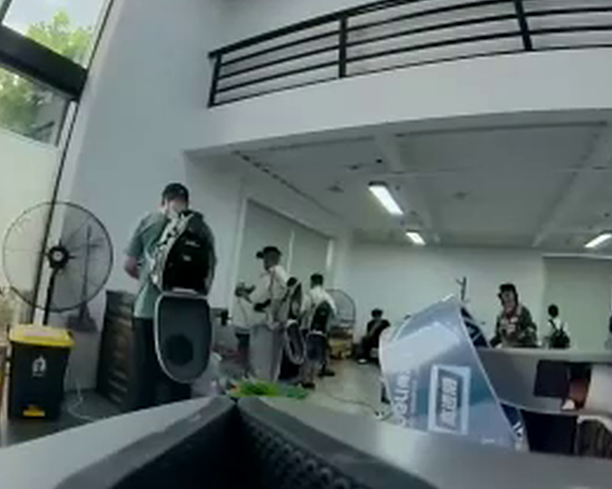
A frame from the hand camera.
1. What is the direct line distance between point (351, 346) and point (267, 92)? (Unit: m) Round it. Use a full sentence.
The distance from point (351, 346) to point (267, 92) is 4.6 metres.
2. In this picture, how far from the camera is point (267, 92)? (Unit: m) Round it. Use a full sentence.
The distance from the camera to point (267, 92) is 3.2 metres.
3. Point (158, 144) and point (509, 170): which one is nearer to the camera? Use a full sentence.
Between point (509, 170) and point (158, 144), the nearer to the camera turns out to be point (158, 144).
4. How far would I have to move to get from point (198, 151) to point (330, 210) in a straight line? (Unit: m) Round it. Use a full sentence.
The distance from point (198, 151) to point (330, 210) is 3.2 metres.
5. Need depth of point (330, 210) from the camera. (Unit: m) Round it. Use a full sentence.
Seen from the camera, point (330, 210) lies at a depth of 6.1 metres.
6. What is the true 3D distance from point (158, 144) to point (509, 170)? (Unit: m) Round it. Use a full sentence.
Measured point to point, point (158, 144) and point (509, 170) are 3.6 metres apart.
